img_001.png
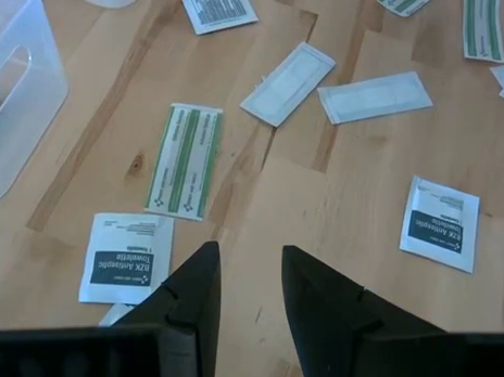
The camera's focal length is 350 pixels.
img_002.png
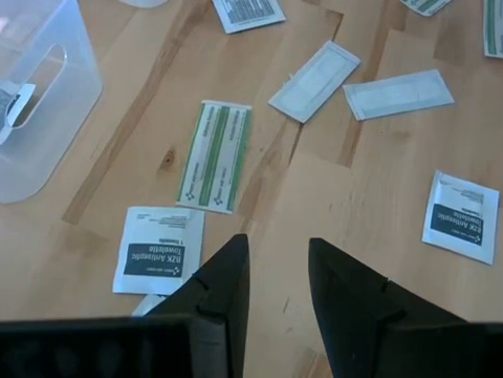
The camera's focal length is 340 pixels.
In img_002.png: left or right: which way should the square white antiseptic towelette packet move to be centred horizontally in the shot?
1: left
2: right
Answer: 1
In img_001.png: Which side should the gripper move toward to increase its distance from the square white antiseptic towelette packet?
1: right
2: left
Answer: 2
